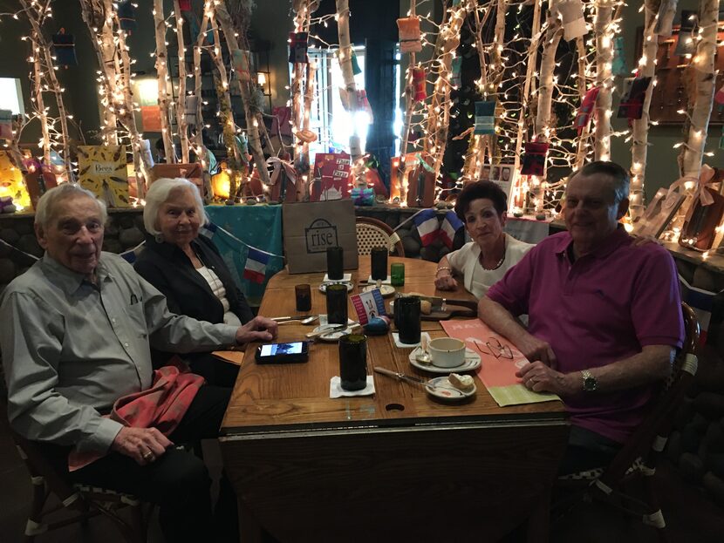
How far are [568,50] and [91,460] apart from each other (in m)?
4.96

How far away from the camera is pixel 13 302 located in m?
1.39

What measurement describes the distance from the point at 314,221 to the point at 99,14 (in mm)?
2085

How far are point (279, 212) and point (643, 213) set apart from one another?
2.05 m

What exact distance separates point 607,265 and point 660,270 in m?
0.14

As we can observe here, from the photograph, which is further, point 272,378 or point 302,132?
point 302,132

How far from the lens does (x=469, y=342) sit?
62.5 inches

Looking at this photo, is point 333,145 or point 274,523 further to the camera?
point 333,145

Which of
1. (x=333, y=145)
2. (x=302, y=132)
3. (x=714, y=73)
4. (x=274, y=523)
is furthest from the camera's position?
(x=333, y=145)

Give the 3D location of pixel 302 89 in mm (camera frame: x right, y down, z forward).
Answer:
(-393, -1198, 3455)

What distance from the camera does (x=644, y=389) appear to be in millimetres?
1490

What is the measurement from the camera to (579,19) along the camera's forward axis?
7.80 feet

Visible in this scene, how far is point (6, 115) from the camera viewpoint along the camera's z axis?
9.95ft

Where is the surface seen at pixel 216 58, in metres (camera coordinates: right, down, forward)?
(-0.94, -1.38, 3.41)

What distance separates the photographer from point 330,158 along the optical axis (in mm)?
3369

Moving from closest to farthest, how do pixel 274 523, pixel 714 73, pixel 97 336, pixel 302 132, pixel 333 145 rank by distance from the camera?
pixel 274 523 → pixel 97 336 → pixel 714 73 → pixel 302 132 → pixel 333 145

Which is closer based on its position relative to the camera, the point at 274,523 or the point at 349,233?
the point at 274,523

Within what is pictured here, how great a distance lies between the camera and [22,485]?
221 cm

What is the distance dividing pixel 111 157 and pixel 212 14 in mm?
1093

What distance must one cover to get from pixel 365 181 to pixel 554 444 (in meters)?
2.56

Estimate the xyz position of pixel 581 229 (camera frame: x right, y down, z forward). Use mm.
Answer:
(659, -126, 1579)

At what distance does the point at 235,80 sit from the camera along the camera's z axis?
334 cm

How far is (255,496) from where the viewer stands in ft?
4.00
